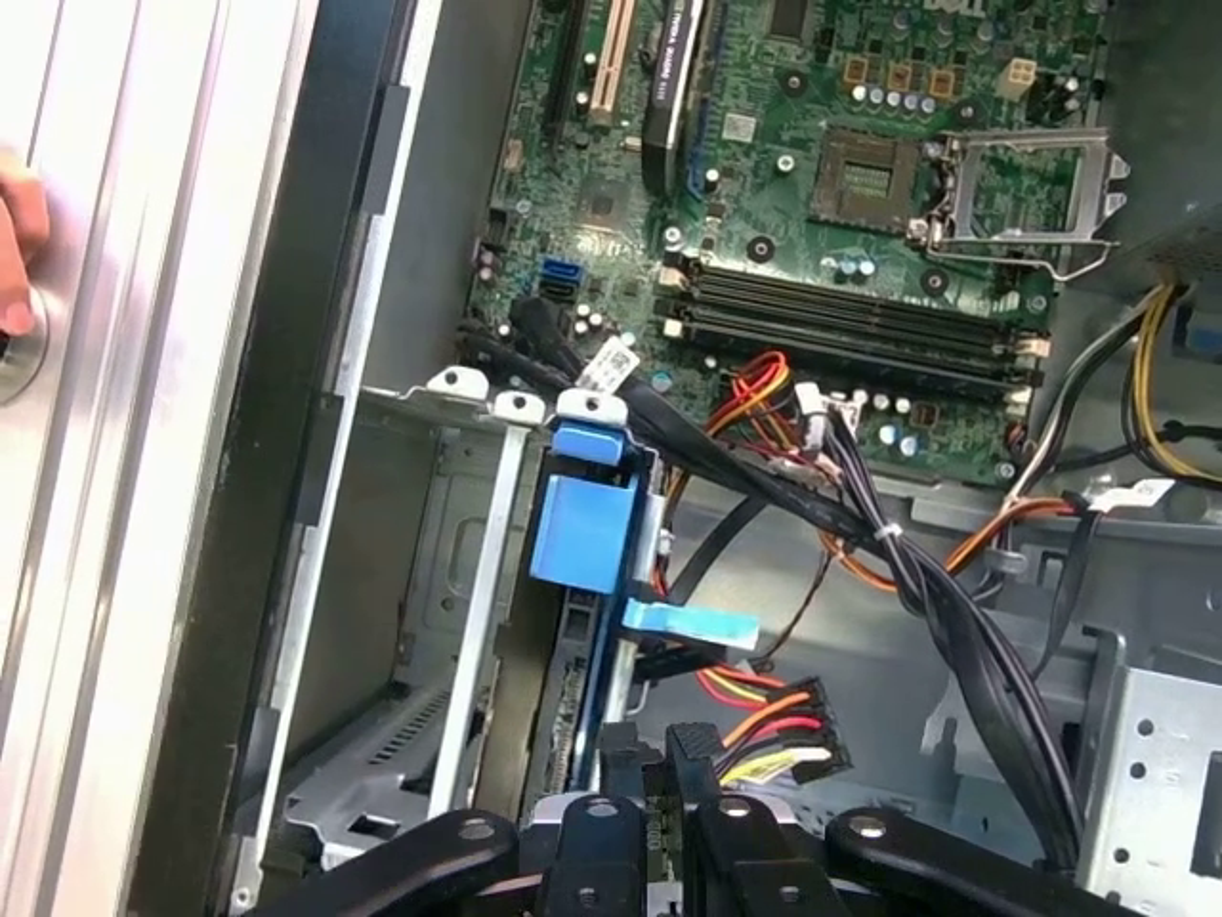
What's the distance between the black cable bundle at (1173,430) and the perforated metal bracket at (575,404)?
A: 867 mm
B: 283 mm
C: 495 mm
B
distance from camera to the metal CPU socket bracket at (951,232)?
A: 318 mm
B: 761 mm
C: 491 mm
A
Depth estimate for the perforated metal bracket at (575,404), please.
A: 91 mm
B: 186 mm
B
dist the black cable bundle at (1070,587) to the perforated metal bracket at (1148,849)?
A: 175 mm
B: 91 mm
B
